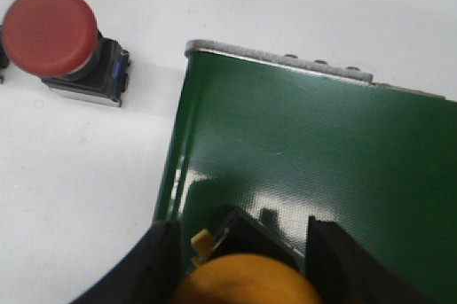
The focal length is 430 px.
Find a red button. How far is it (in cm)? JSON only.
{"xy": [49, 33], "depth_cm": 17.9}
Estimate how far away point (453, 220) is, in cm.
18.1
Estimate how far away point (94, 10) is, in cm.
25.8
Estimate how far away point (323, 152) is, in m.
0.182
